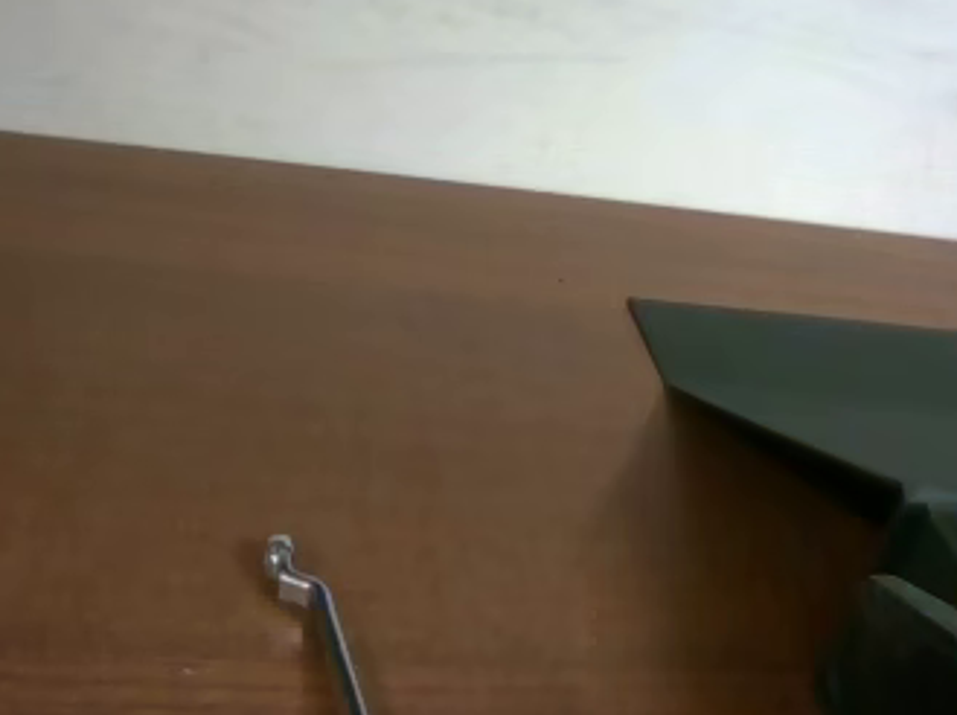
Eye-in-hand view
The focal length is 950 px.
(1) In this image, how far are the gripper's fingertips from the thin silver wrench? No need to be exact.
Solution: 9 inches
